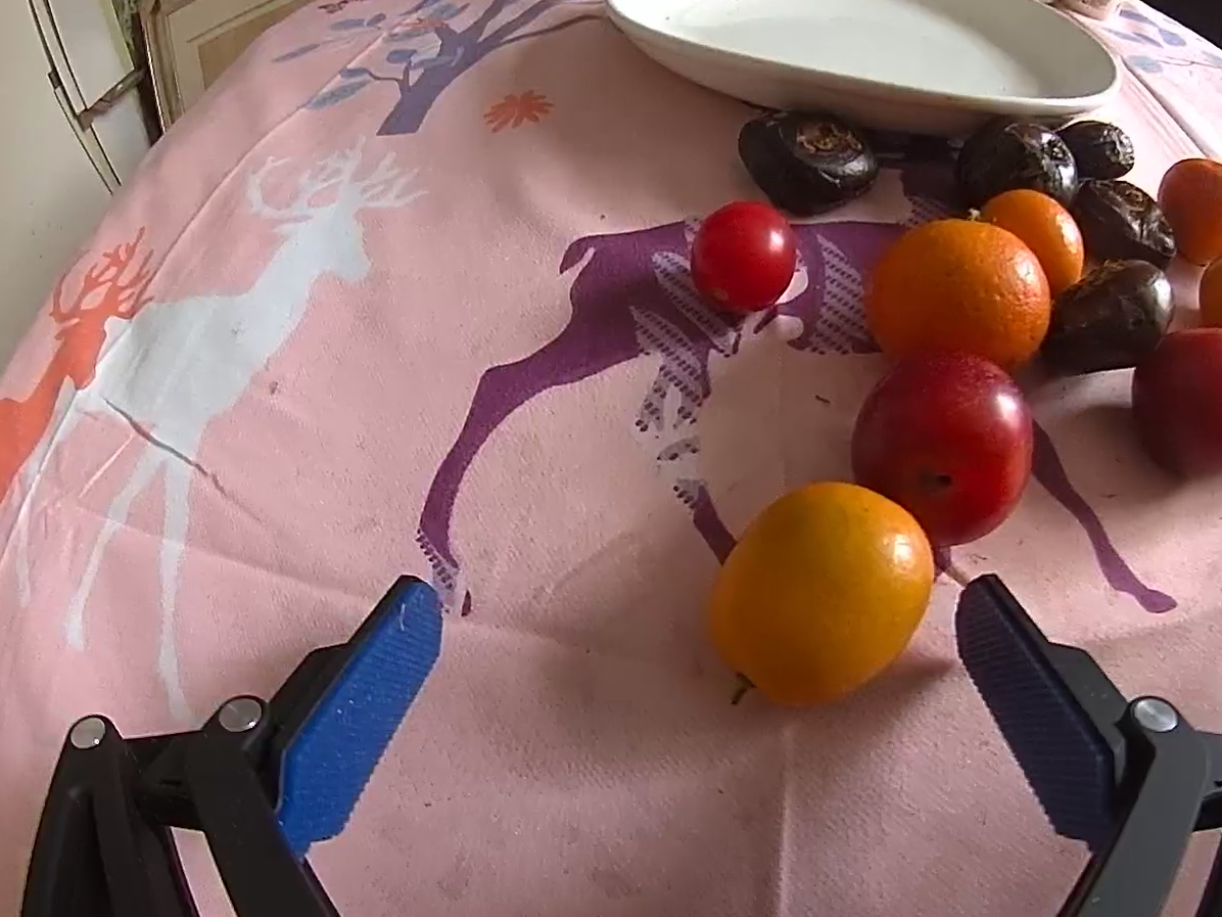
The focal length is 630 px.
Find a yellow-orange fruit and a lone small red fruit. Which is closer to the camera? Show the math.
Yellow-orange fruit: at (824, 595), depth ≈ 9.4 cm
Lone small red fruit: at (744, 255), depth ≈ 15.6 cm
Compare the depths: 9.4 < 15.6
Closer: yellow-orange fruit
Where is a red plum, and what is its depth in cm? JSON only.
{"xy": [946, 442], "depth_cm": 10.9}
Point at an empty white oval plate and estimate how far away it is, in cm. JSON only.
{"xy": [859, 33], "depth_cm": 29.0}
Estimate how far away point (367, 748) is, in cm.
7.7
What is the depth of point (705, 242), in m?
0.159
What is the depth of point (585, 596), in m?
0.126
